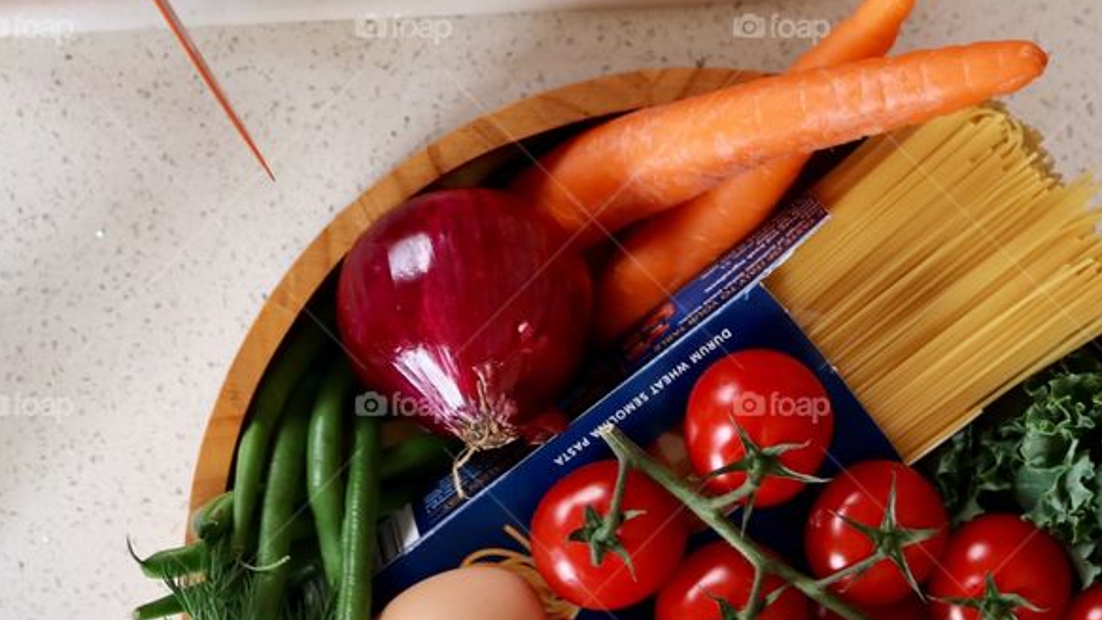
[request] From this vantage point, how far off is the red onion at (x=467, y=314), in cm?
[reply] 87.8 cm.
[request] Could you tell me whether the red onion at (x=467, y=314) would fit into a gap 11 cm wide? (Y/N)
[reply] Y.
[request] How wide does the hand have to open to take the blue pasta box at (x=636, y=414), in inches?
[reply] 3.6 in.
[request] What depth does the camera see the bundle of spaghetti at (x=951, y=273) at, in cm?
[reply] 89.4 cm.
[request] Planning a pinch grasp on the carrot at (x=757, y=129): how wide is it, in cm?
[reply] 2.7 cm.
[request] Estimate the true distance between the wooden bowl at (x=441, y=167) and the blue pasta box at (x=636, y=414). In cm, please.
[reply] 11.1 cm.
